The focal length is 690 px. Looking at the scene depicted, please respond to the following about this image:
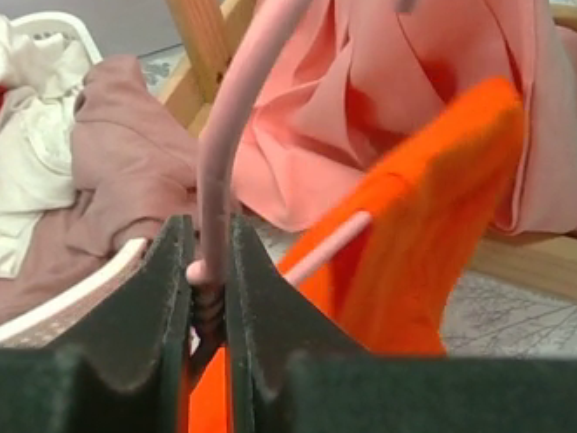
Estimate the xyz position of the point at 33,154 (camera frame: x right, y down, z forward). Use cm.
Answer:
(-22.4, -5.4, 58.1)

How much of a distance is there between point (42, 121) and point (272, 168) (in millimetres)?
228

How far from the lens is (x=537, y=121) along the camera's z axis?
1.091 ft

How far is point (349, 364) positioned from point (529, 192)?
0.349m

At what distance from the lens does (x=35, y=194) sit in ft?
1.909

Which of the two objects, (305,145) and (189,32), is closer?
(305,145)

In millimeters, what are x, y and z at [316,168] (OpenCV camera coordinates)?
(20, -36, 508)

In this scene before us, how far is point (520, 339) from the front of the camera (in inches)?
18.69

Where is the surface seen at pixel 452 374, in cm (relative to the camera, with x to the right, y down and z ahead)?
(0.8, 0.8, 3.6)

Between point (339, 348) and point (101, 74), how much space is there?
1.646 ft

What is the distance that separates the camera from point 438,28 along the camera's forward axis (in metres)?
0.339

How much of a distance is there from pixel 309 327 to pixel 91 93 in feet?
1.573

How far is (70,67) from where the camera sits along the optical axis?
1.990ft

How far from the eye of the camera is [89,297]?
1.500ft

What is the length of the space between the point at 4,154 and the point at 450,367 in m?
0.609

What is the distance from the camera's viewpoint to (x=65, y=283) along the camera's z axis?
53.3 cm

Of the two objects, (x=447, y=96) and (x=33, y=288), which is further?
(x=33, y=288)

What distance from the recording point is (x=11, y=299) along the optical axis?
54.2 centimetres

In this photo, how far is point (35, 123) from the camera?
1.944 feet

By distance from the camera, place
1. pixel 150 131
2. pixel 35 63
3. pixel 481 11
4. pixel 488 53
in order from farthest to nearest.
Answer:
1. pixel 35 63
2. pixel 150 131
3. pixel 488 53
4. pixel 481 11

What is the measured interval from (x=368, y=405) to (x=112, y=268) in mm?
442

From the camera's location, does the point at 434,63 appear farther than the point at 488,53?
Yes

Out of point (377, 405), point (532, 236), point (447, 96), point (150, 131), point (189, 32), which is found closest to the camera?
point (377, 405)
